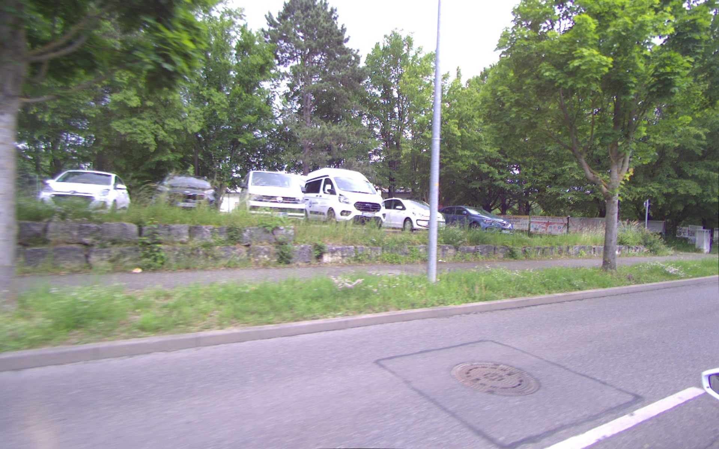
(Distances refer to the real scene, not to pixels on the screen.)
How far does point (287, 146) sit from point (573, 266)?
21.9 metres

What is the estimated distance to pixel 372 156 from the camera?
3354 centimetres

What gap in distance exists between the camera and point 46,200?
330 inches

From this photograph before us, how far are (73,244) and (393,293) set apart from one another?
696cm

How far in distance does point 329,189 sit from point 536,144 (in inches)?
287

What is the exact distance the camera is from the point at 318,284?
6558 mm

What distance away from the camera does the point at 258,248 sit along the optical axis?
9.64m

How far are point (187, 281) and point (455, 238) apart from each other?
9306 mm

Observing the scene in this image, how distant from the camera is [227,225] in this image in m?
9.58

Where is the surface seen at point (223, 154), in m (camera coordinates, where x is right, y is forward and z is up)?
(-9.23, 24.59, 4.64)

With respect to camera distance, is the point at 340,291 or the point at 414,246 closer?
the point at 340,291

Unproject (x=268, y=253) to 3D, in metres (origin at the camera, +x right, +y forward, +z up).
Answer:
(-2.47, 9.73, -0.68)

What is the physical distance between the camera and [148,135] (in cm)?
1980

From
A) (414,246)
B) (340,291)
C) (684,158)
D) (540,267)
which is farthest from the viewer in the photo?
(684,158)

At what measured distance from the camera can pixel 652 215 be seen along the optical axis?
27319mm

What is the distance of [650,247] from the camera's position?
65.0ft

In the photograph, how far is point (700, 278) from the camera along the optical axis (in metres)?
11.7

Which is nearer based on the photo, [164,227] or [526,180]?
[164,227]

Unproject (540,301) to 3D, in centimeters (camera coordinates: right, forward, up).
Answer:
(360, 745, -145)

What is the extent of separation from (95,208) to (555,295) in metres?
10.7

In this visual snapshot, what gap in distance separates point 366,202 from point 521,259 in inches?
230

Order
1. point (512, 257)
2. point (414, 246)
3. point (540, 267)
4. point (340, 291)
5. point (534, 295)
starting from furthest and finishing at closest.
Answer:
point (512, 257) > point (414, 246) > point (540, 267) > point (534, 295) > point (340, 291)

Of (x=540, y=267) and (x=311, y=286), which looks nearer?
(x=311, y=286)
